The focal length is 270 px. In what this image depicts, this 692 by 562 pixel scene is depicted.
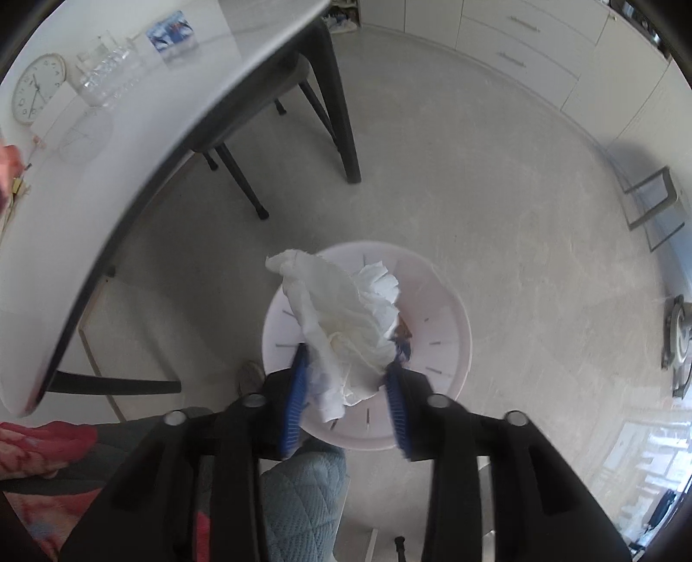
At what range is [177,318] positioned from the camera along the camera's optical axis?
2.896 ft

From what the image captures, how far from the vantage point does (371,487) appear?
0.693m

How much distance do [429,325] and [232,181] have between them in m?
0.991

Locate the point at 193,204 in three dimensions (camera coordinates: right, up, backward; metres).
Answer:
(-0.663, 0.352, -0.998)

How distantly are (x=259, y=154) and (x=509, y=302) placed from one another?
1.152m

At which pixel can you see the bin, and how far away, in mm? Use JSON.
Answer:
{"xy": [450, 346], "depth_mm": 336}

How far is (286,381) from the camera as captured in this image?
9.0 centimetres

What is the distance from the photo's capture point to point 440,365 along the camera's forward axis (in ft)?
1.165

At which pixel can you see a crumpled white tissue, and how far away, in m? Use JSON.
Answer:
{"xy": [346, 320], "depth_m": 0.113}

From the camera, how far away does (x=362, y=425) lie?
13.09 inches

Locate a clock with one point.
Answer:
(36, 89)

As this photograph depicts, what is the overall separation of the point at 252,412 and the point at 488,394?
0.886 meters

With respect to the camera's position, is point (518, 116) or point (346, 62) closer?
point (518, 116)

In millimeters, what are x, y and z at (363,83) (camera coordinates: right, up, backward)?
(95, 1062, -1110)

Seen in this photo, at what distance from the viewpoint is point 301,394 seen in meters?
0.092

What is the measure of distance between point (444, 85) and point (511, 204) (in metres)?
0.798

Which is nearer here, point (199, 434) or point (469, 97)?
point (199, 434)

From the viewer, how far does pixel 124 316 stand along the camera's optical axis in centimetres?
90.7

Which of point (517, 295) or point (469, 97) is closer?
point (517, 295)

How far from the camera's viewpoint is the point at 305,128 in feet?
3.419
